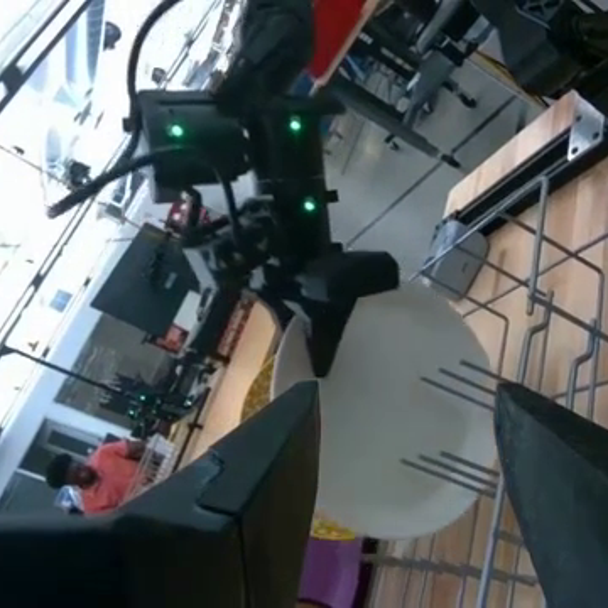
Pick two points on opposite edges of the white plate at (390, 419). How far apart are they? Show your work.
Actual size ≈ 21.8 cm
Opposite edges: (406, 538), (409, 285)
Size in the image = √((409 - 406)² + (538 - 285)²) = 253 px
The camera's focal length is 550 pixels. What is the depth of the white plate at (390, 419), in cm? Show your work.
Distance = focal length × actual size / size in the image = 550 × 21.8 / 253 = 47.4 cm
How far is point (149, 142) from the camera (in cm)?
35.6
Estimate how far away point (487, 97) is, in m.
3.375
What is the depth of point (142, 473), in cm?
281.0
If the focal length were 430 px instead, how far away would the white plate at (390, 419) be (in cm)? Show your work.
Distance = focal length × actual size / size in the image = 430 × 21.8 / 253 = 37.1 cm
